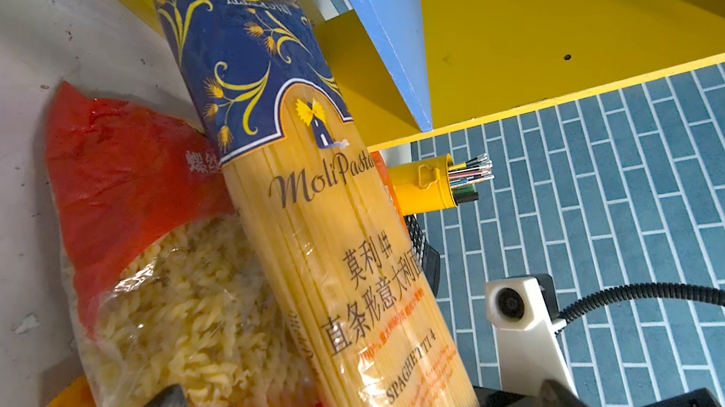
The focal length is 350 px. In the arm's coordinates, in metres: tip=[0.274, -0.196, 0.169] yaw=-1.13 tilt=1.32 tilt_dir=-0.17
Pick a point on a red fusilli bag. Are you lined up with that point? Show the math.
Red fusilli bag: at (123, 170)
Going straight down, the gripper lands at: (16, 394)
Gap right in the picture ≈ -0.011 m (as if seen from straight overhead; perspective puts the point's pixel right of the landing spot)
Gap up in the picture ≈ 0.084 m
Picture right, in the arm's axes = (cos(yaw), sin(yaw)) = (cos(-1.13), sin(-1.13)) = (0.427, -0.904)
Picture up, in the arm's axes = (-sin(yaw), cos(yaw)) = (0.904, 0.427)
Move = gap right × picture right + gap up × picture up = -0.011 × (0.427, -0.904) + 0.084 × (0.904, 0.427) = (0.071, 0.046) m
Goal = tip + move = (0.274, -0.196) + (0.071, 0.046) = (0.345, -0.150) m
Length of the move = √(0.071² + 0.046²) = 0.085 m
Lined up (within 0.02 m)? 0.085 ≥ 0.02, so no
